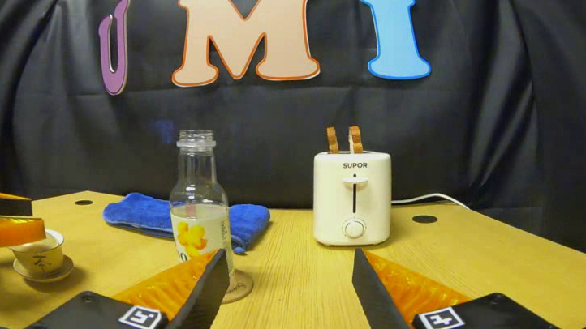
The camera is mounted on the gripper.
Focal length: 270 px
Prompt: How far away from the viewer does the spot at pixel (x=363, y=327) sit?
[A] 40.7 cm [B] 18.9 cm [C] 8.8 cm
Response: B

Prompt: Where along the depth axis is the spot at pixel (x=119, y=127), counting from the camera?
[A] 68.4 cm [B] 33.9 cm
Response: A

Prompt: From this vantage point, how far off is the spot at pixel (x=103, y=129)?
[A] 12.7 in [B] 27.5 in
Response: B

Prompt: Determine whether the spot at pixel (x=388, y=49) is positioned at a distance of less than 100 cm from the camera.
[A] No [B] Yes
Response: B

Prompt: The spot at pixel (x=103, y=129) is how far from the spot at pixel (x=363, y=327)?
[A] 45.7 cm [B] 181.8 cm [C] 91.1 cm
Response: C

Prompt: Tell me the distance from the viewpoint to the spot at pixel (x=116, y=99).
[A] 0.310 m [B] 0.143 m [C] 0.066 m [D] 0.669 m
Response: D

